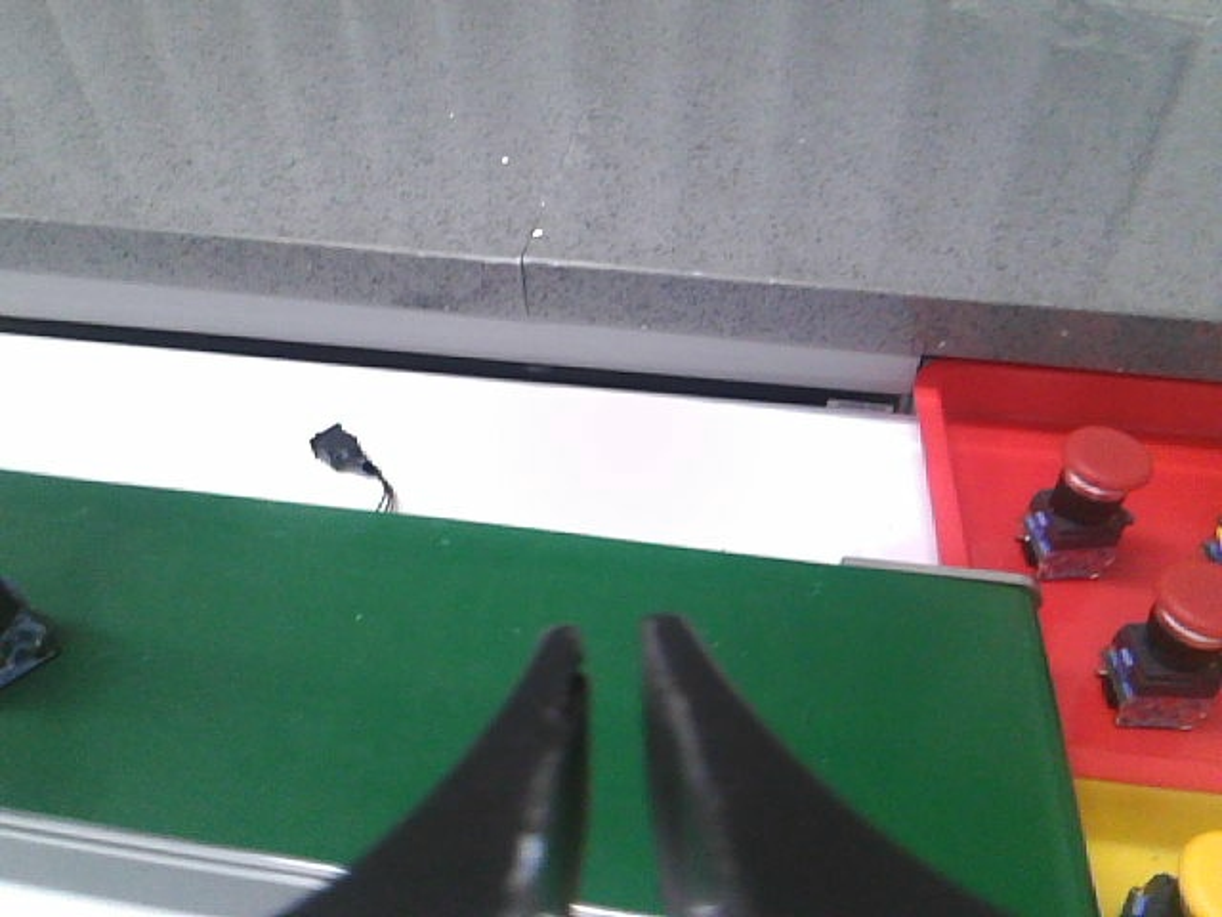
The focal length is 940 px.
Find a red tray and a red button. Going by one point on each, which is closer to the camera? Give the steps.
Red tray: at (995, 421), depth: about 54.0 cm
Red button: at (1104, 459), depth: about 42.4 cm
Compare the depths: 42.4 < 54.0
Closer to the camera: red button
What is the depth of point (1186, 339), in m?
0.477
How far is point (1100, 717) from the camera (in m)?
0.418
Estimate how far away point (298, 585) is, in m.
0.384
